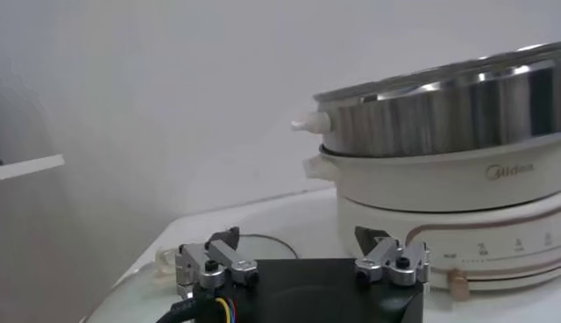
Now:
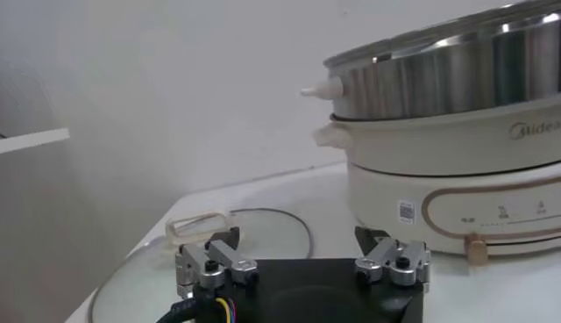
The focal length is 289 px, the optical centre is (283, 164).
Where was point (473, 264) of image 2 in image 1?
[456, 300]
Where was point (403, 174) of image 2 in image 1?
[389, 208]
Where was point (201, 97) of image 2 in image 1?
[195, 121]
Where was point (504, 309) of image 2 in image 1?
out of view
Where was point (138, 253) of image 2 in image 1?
[126, 280]
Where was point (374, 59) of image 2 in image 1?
[362, 99]
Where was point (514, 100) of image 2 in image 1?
[492, 144]
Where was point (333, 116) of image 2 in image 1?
[322, 147]
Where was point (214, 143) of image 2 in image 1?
[207, 166]
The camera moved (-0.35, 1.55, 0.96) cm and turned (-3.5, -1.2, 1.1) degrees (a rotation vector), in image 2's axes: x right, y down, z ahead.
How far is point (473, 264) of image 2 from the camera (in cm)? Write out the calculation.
In image 1: (456, 300)
Lens distortion: small
Corrected for the turn = (456, 300) rotated by (3.5, 1.2, -1.1) degrees = (462, 277)
Disparity in y = 277 - 264 = 13 px
Pixels from centre = 277 - 164 = 113 px
Depth = (focal length * move down - pixels from centre * move ahead) / disparity = (289 * 1.55 - 113 * 0.96) / 13 = (447.95 - 108.48) / 13 = 339.47 / 13 = 26.1 cm
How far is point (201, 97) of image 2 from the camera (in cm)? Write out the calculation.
In image 1: (195, 121)
Lens distortion: small
Corrected for the turn = (195, 121) rotated by (3.5, 1.2, -1.1) degrees = (200, 105)
Disparity in y = 105 - 97 = 8 px, too small to triangulate
Depth by eye ≈ 65.9 cm
